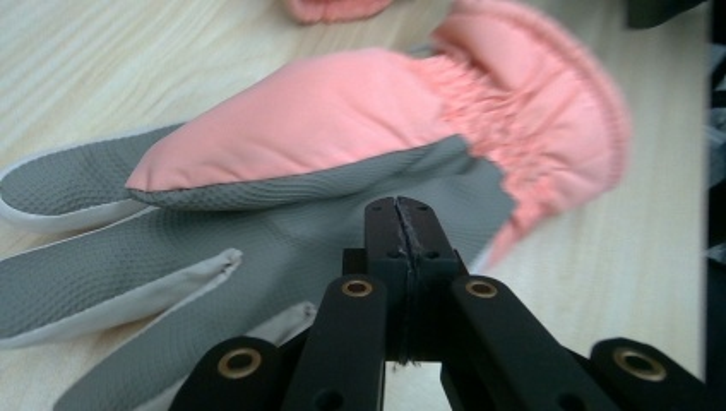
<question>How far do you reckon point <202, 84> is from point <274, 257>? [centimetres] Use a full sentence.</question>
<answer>A string stretched from point <202, 84> to point <274, 257> would measure 9.6 centimetres.</answer>
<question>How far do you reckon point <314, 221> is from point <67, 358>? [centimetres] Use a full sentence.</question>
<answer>A string stretched from point <314, 221> to point <67, 358> would measure 8.9 centimetres.</answer>
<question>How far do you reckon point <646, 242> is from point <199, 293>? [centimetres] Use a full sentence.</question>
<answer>A string stretched from point <646, 242> to point <199, 293> would measure 19.9 centimetres.</answer>
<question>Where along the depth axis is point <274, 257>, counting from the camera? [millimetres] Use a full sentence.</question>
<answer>The range from the camera to point <274, 257> is 109 millimetres.</answer>
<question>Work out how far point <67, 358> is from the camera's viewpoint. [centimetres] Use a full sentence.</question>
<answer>In this image, the depth of point <67, 358> is roughly 11.6 centimetres.</answer>
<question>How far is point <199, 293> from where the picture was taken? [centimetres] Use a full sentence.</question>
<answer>From where the picture was taken, point <199, 293> is about 9.7 centimetres away.</answer>
